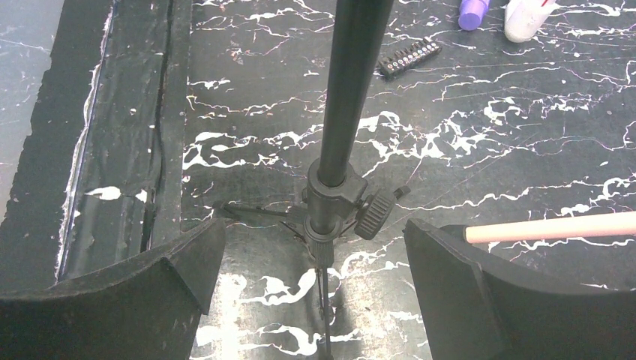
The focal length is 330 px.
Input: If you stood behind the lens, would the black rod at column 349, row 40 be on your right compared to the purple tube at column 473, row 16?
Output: no
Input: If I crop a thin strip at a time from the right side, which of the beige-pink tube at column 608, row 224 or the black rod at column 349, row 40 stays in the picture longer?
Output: the black rod
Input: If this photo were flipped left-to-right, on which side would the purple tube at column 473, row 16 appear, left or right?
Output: left
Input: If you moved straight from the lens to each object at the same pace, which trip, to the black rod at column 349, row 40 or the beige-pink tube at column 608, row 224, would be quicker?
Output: the black rod
